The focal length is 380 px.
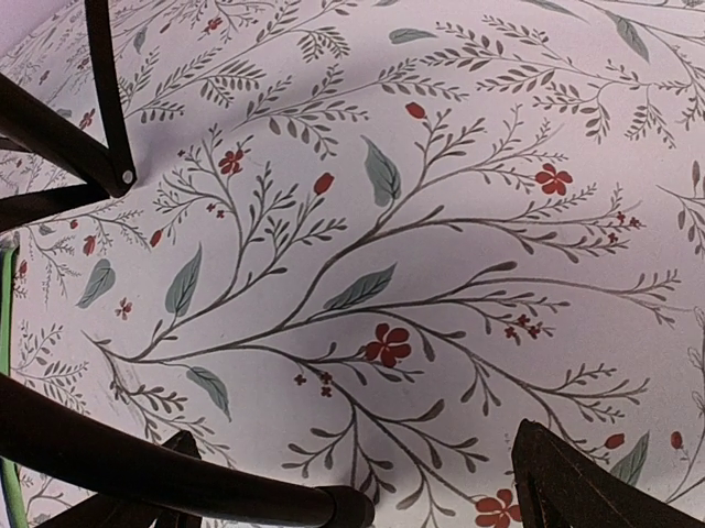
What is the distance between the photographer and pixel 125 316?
155 millimetres

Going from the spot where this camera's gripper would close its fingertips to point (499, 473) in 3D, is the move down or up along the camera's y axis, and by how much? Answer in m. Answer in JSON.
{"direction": "down", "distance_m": 0.022}

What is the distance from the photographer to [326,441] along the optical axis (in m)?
0.125

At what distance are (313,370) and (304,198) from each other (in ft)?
0.221

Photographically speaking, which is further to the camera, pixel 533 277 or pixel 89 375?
pixel 89 375

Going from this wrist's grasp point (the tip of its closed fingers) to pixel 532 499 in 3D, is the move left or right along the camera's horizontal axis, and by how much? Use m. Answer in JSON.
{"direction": "right", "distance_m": 0.048}

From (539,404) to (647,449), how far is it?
5.3 centimetres

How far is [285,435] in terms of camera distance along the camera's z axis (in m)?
0.128

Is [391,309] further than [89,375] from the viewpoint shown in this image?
No

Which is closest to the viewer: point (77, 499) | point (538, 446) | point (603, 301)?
point (538, 446)

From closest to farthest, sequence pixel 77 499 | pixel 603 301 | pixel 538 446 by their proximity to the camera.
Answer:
pixel 538 446 < pixel 603 301 < pixel 77 499

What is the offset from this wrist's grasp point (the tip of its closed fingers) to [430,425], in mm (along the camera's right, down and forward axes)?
(25, 4, 26)

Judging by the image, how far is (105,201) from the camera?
0.569ft

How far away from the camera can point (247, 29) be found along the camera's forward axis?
0.606 feet

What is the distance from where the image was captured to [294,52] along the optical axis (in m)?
0.171

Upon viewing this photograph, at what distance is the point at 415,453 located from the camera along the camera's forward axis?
0.118 m

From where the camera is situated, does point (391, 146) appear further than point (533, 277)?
Yes

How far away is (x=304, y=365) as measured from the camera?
133 millimetres

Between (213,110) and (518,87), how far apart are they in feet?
0.484

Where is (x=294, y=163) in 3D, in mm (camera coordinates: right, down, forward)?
(-25, -42, 154)

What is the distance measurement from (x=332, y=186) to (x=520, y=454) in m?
0.118

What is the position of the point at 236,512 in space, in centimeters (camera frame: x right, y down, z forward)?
(-2.5, 5.3, 6.5)

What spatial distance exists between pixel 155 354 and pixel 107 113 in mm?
114

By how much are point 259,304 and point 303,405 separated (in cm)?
4.2

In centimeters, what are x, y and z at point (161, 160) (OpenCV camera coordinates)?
(-10.0, -5.3, 17.2)

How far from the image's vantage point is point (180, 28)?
20.1 centimetres

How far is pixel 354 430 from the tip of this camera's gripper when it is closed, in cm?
3.2
